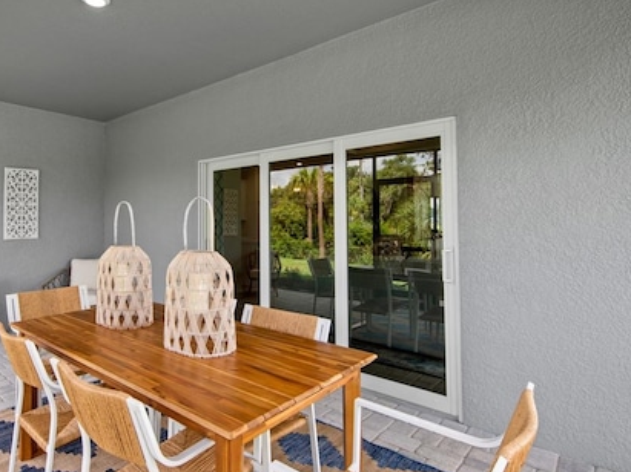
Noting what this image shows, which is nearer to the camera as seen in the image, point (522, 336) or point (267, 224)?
point (522, 336)

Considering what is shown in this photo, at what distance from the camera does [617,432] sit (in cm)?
244

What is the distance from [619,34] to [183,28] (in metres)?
2.64

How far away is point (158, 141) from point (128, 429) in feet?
14.1

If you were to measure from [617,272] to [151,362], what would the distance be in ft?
7.82

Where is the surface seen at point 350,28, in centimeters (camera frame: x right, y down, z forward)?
(24, -155, 325)

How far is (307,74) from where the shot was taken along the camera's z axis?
11.7 feet

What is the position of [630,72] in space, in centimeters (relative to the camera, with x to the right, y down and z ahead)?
(157, -83, 244)

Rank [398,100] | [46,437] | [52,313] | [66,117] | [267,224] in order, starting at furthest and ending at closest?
[66,117] → [267,224] → [398,100] → [52,313] → [46,437]

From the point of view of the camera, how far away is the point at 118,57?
345cm

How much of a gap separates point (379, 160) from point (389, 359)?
1.51 m

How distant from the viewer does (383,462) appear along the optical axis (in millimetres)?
2387

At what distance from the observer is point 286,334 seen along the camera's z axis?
6.82ft

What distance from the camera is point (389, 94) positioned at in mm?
3165

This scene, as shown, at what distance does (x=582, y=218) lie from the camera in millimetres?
2530

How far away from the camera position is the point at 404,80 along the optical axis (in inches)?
122

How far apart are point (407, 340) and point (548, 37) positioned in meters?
2.08

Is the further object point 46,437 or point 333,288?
point 333,288

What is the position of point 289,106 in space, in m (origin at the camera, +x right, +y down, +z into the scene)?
(-0.25, -1.13, 3.68)

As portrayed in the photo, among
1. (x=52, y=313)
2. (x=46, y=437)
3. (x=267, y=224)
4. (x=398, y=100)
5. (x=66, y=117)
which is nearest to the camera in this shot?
(x=46, y=437)

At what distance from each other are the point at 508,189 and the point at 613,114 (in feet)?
1.93

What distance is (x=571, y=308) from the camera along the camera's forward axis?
8.38 ft

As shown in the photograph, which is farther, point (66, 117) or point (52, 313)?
point (66, 117)
